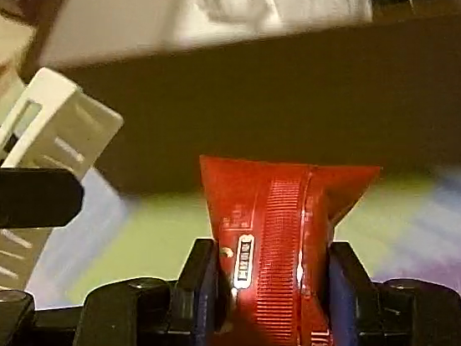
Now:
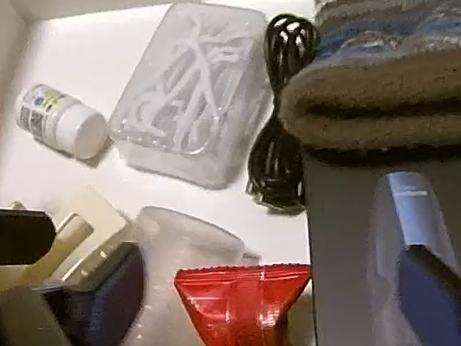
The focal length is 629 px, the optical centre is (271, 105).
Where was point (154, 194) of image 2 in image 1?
hidden
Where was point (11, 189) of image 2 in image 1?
hidden
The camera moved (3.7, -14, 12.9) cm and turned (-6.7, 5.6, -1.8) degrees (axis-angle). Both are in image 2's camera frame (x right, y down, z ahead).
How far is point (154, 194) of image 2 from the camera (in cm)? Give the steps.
Match in image 1: hidden, so can't triangulate
Estimated depth ≈ 29.5 cm
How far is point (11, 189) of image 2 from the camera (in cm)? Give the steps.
Match in image 1: hidden, so can't triangulate
Estimated depth ≈ 31.4 cm
